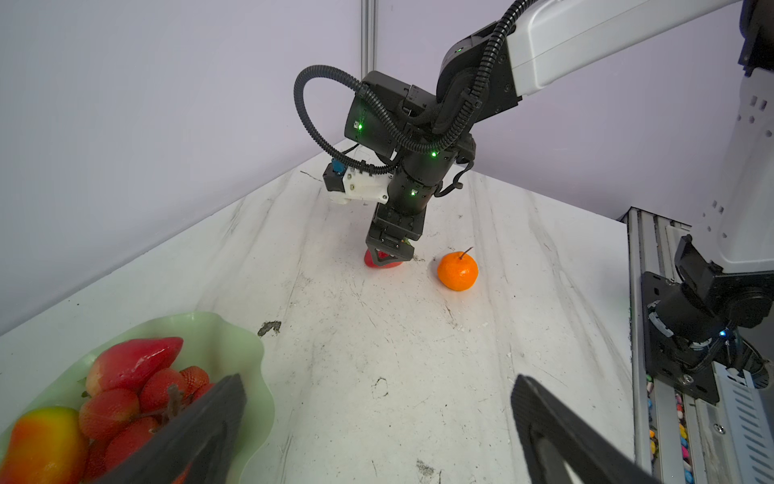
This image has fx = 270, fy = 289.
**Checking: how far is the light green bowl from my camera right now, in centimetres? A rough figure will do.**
The light green bowl appears at a camera distance of 31 centimeters.

